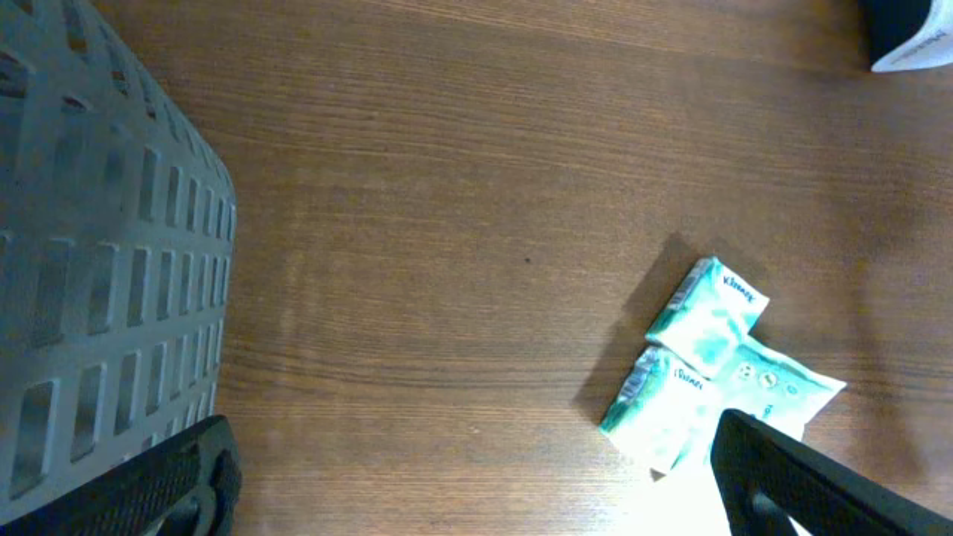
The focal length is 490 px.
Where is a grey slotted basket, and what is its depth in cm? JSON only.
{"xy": [116, 192], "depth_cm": 14.8}
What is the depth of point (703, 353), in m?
0.344
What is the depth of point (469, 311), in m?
0.350
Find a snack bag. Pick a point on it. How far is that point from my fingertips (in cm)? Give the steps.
Where the fingertips would meet: pixel (473, 440), depth ~ 9.5 cm
Snack bag: pixel (703, 325), depth ~ 34.4 cm
Forward = object depth - fingertip depth = 34.4 - 9.5 = 24.9 cm
Right of the fingertips ~ 16.2 cm
Down from the fingertips ~ 0.6 cm
Straight-line distance = sqrt(forward**2 + right**2 + down**2) = sqrt(24.9**2 + 16.2**2 + 0.6**2) = 29.7 cm
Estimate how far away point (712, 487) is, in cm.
37.5
